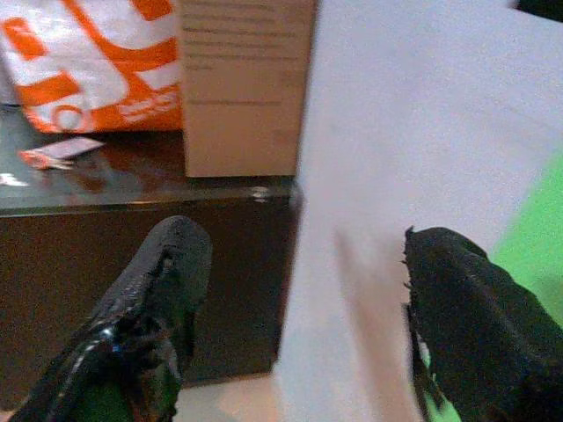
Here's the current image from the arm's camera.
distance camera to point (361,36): 13.4 inches
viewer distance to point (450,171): 9.0 inches
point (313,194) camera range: 19.6 inches
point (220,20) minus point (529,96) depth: 9.5 inches
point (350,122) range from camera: 14.6 inches
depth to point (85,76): 22.0 inches
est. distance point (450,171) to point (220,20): 12.8 inches
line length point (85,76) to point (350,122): 17.2 inches
